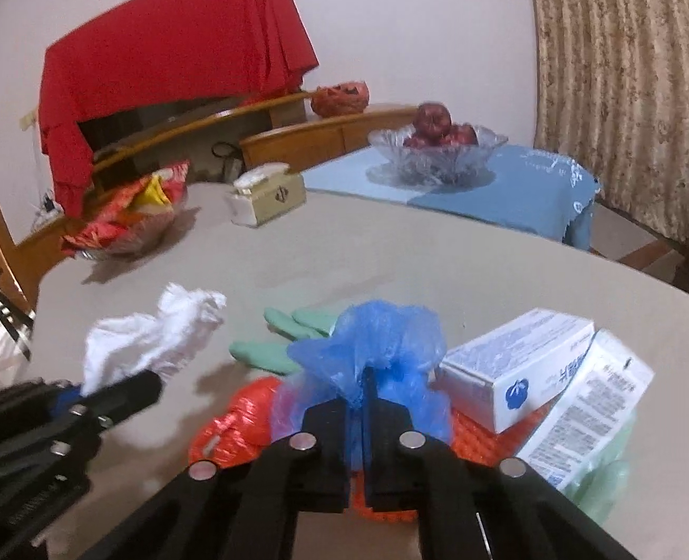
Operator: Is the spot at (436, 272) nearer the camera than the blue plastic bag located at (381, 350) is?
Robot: nope
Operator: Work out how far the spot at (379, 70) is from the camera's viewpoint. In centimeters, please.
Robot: 146.6
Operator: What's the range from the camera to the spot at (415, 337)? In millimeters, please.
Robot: 143
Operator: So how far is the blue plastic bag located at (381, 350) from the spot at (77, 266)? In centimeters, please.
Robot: 80.1
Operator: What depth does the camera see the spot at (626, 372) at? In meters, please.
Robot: 0.089
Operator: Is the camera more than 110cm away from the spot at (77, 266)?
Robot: nope
